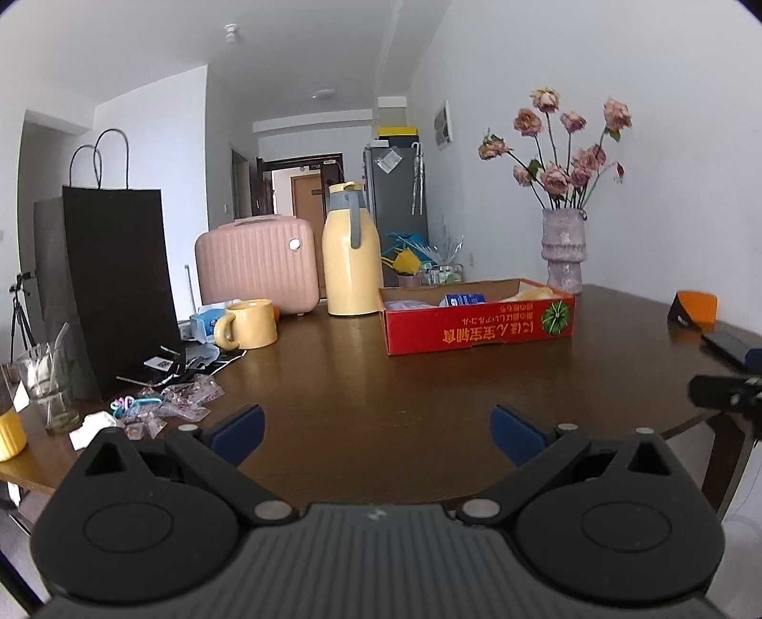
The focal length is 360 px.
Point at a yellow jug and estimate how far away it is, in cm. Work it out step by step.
Pixel: (351, 260)
Edge pixels: (321, 252), (380, 246)
Span in pixels = √((380 - 321)² + (252 - 246)²) = 59 px
Physical span ≈ 14.0 cm
Depth = focal length × physical span / span in pixels = 360 × 14.0 / 59 = 85.4 cm
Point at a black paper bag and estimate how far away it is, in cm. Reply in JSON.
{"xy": [114, 286], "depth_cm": 45.1}
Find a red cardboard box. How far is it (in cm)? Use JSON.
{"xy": [476, 326], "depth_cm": 55.2}
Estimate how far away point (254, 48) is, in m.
2.296
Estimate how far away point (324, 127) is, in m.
4.530
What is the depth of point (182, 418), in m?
0.365
